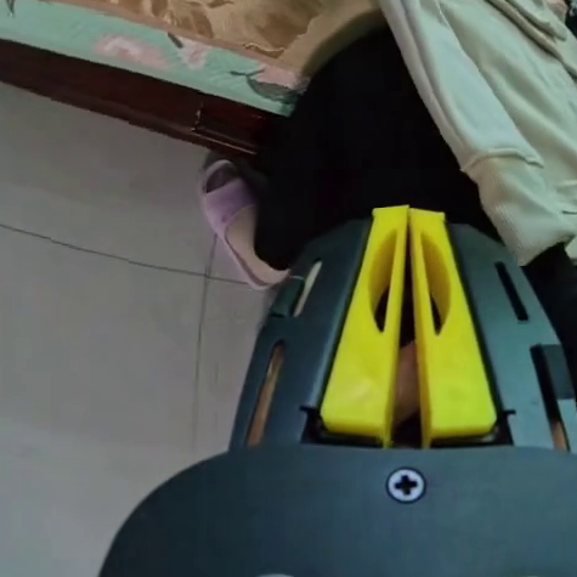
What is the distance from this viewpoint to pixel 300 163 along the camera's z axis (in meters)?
0.438

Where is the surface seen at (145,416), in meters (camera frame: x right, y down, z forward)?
(-0.338, 0.291, 0.759)

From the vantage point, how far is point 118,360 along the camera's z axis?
0.748m

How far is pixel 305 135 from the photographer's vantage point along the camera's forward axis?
407mm

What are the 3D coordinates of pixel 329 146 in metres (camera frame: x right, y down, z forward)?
(0.043, -0.165, 0.377)

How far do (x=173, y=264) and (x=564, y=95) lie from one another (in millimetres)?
932

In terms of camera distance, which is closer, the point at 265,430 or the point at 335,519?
the point at 335,519

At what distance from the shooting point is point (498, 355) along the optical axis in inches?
2.65

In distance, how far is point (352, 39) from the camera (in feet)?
1.189

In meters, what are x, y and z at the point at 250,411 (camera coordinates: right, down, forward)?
(-0.009, 0.027, 0.076)

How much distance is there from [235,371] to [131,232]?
0.396 m

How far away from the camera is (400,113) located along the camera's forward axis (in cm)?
30.5

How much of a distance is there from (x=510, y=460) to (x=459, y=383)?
22 millimetres

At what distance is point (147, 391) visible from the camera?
76.7 cm

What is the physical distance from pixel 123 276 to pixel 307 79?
58.3cm

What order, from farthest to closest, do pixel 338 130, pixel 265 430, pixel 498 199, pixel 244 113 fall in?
pixel 244 113 > pixel 338 130 > pixel 498 199 > pixel 265 430

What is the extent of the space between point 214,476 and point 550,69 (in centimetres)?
77.7

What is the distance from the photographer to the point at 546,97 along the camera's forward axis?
1.310 feet

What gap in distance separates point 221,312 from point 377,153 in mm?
615

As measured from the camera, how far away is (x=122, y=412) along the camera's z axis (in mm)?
739

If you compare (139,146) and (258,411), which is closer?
(258,411)

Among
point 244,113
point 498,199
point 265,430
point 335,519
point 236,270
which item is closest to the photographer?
point 335,519
